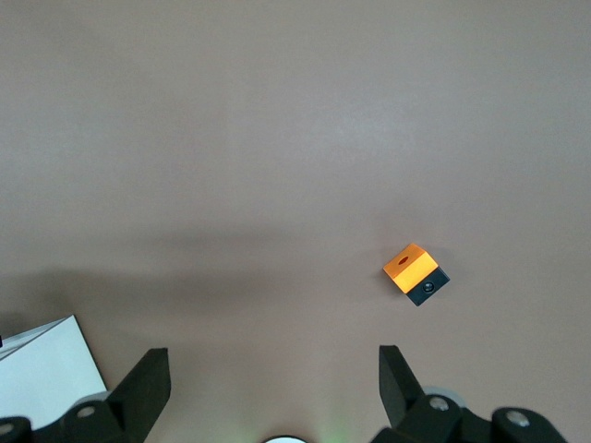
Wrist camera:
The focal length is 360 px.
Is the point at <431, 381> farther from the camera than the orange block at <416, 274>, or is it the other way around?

the point at <431, 381>

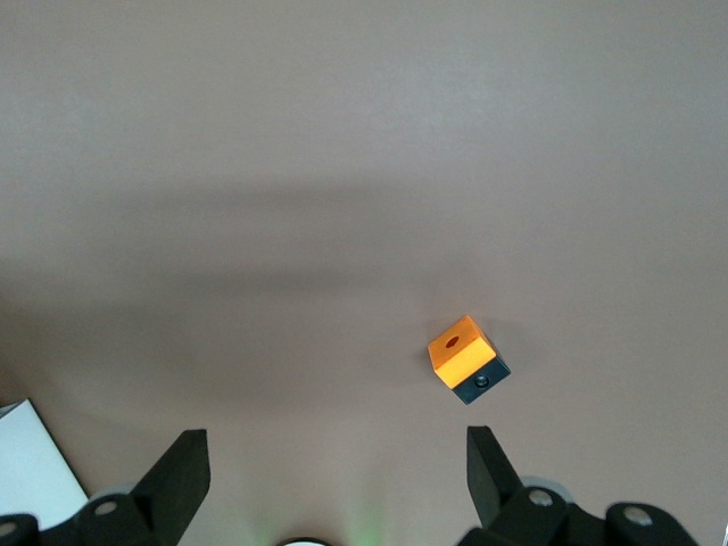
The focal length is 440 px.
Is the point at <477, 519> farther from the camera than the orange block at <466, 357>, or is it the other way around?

the point at <477, 519>

